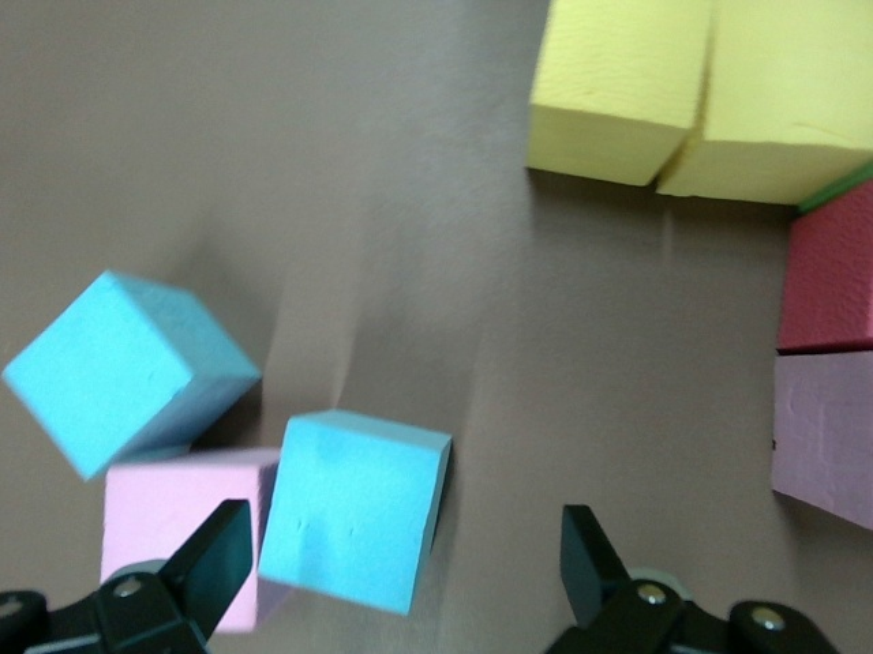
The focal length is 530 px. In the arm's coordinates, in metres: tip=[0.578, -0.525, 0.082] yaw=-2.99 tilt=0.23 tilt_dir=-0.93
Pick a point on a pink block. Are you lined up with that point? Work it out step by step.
Pink block: at (828, 278)
Spot straight below the gripper: (420, 513)
Gap right in the picture ≈ 0.161 m
Gap up in the picture ≈ 0.086 m
Picture right, in the arm's axes = (cos(yaw), sin(yaw)) = (cos(-2.99), sin(-2.99)) = (-0.989, -0.151)
Picture up, in the arm's axes = (-sin(yaw), cos(yaw)) = (0.151, -0.989)
Move = gap right × picture right + gap up × picture up = 0.161 × (-0.989, -0.151) + 0.086 × (0.151, -0.989) = (-0.146, -0.109) m
New position = tip + move = (0.578, -0.525) + (-0.146, -0.109) = (0.432, -0.634) m
Length of the move = √((-0.146)² + (-0.109)²) = 0.182 m
Lined up (within 0.02 m)? 0.182 ≥ 0.02, so no
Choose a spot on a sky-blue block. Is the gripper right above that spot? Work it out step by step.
Sky-blue block: at (134, 368)
Spot straight below the gripper: (420, 513)
Gap right in the picture ≈ -0.112 m
Gap up in the picture ≈ 0.056 m
Picture right, in the arm's axes = (cos(yaw), sin(yaw)) = (cos(-2.99), sin(-2.99)) = (-0.989, -0.151)
Picture up, in the arm's axes = (-sin(yaw), cos(yaw)) = (0.151, -0.989)
Move = gap right × picture right + gap up × picture up = -0.112 × (-0.989, -0.151) + 0.056 × (0.151, -0.989) = (0.119, -0.038) m
New position = tip + move = (0.578, -0.525) + (0.119, -0.038) = (0.697, -0.563) m
Length of the move = √(0.119² + (-0.038)²) = 0.125 m
Lined up (within 0.02 m)? 0.125 ≥ 0.02, so no
